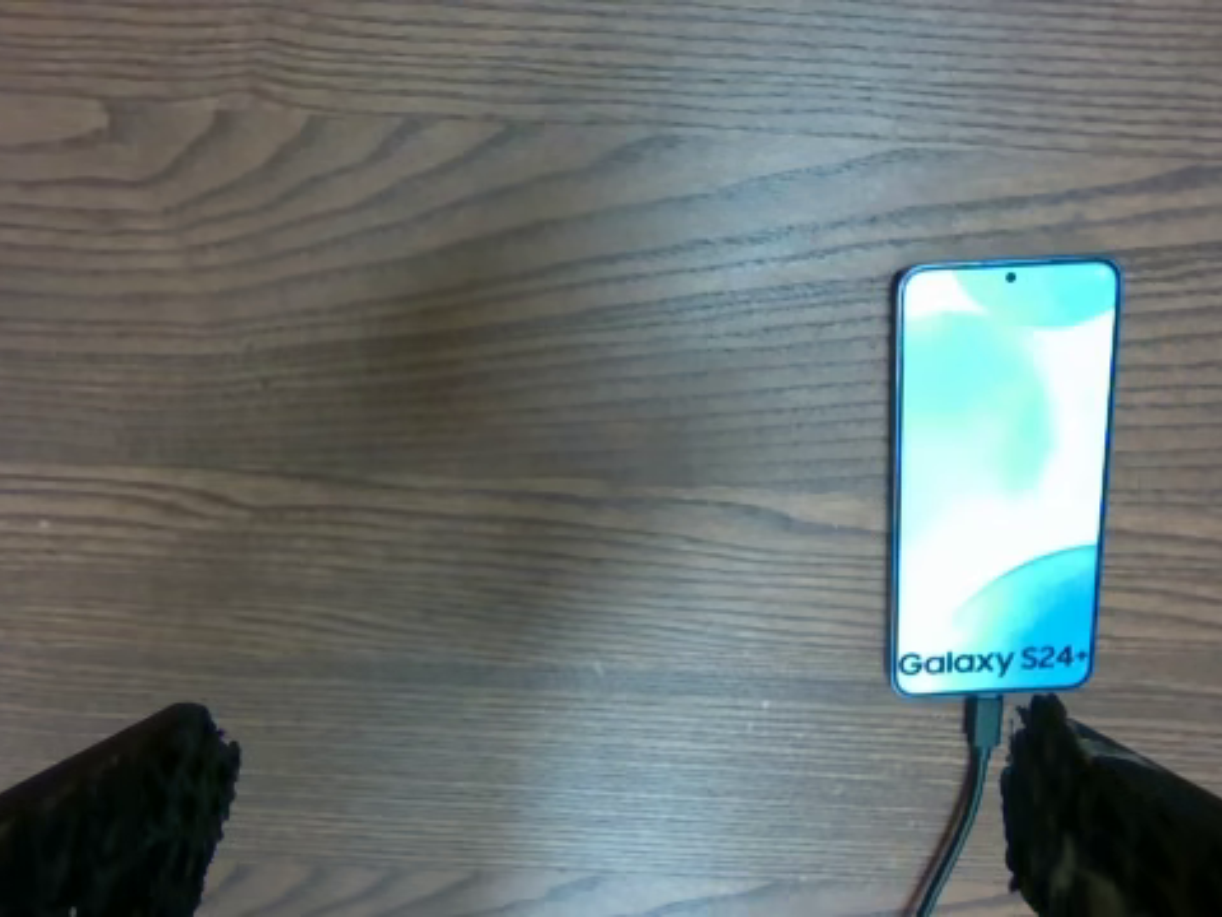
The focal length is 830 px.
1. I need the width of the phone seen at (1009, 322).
It measures about 7.5 centimeters.
